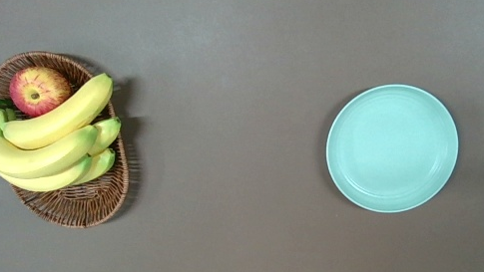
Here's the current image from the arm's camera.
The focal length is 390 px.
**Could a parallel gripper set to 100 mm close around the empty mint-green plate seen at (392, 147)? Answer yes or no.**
No

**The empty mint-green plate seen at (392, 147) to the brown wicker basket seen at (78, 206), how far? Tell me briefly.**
roughly 532 mm

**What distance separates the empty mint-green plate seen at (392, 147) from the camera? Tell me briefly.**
Maybe 605 mm.

